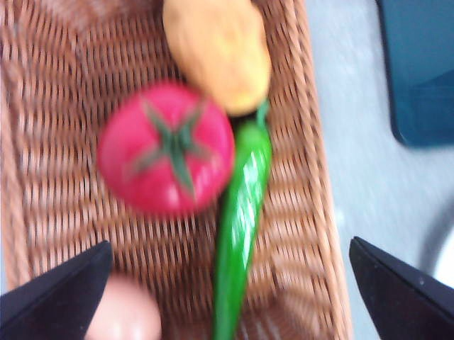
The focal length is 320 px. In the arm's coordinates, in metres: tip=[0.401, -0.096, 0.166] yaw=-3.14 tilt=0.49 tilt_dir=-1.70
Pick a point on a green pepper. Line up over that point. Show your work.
Green pepper: at (241, 212)
Going straight down, the gripper lands at: (223, 231)
Offset right in the picture ≈ 0.012 m
Offset up in the picture ≈ 0.013 m
Picture right, in the arm's axes = (cos(yaw), sin(yaw)) = (cos(-3.14), sin(-3.14)) = (-1.000, -0.002)
Picture up, in the arm's axes = (-sin(yaw), cos(yaw)) = (0.002, -1.000)
Move = offset right × picture right + offset up × picture up = 0.012 × (-1.000, -0.002) + 0.013 × (0.002, -1.000) = (-0.012, -0.013) m
Goal = tip + move = (0.401, -0.096) + (-0.012, -0.013) = (0.389, -0.109) m
Length of the move = √((-0.012)² + (-0.013)²) = 0.018 m
Lined up already (within 0.02 m)? 0.018 < 0.02, so yes
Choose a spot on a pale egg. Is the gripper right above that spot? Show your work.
Pale egg: at (124, 312)
Going straight down, the gripper lands at: (223, 231)
Offset right in the picture ≈ -0.064 m
Offset up in the picture ≈ -0.049 m
Picture right, in the arm's axes = (cos(yaw), sin(yaw)) = (cos(-3.14), sin(-3.14)) = (-1.000, -0.002)
Picture up, in the arm's axes = (-sin(yaw), cos(yaw)) = (0.002, -1.000)
Move = offset right × picture right + offset up × picture up = -0.064 × (-1.000, -0.002) + (-0.049) × (0.002, -1.000) = (0.064, 0.049) m
Goal = tip + move = (0.401, -0.096) + (0.064, 0.049) = (0.465, -0.047) m
Length of the move = √(0.064² + 0.049²) = 0.081 m
Lined up (within 0.02 m)? 0.081 ≥ 0.02, so no
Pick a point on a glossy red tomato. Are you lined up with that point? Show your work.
Glossy red tomato: at (167, 146)
Going straight down, the gripper lands at: (223, 231)
Offset right in the picture ≈ -0.034 m
Offset up in the picture ≈ 0.050 m
Picture right, in the arm's axes = (cos(yaw), sin(yaw)) = (cos(-3.14), sin(-3.14)) = (-1.000, -0.002)
Picture up, in the arm's axes = (-sin(yaw), cos(yaw)) = (0.002, -1.000)
Move = offset right × picture right + offset up × picture up = -0.034 × (-1.000, -0.002) + 0.050 × (0.002, -1.000) = (0.034, -0.050) m
Goal = tip + move = (0.401, -0.096) + (0.034, -0.050) = (0.435, -0.146) m
Length of the move = √(0.034² + (-0.050)²) = 0.060 m
Lined up (within 0.02 m)? 0.060 ≥ 0.02, so no
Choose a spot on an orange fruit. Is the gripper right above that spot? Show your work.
Orange fruit: at (216, 50)
Going straight down, the gripper lands at: (223, 231)
Offset right in the picture ≈ -0.007 m
Offset up in the picture ≈ 0.113 m
Picture right, in the arm's axes = (cos(yaw), sin(yaw)) = (cos(-3.14), sin(-3.14)) = (-1.000, -0.002)
Picture up, in the arm's axes = (-sin(yaw), cos(yaw)) = (0.002, -1.000)
Move = offset right × picture right + offset up × picture up = -0.007 × (-1.000, -0.002) + 0.113 × (0.002, -1.000) = (0.007, -0.113) m
Goal = tip + move = (0.401, -0.096) + (0.007, -0.113) = (0.408, -0.209) m
Length of the move = √(0.007² + (-0.113)²) = 0.113 m
Lined up (within 0.02 m)? 0.113 ≥ 0.02, so no
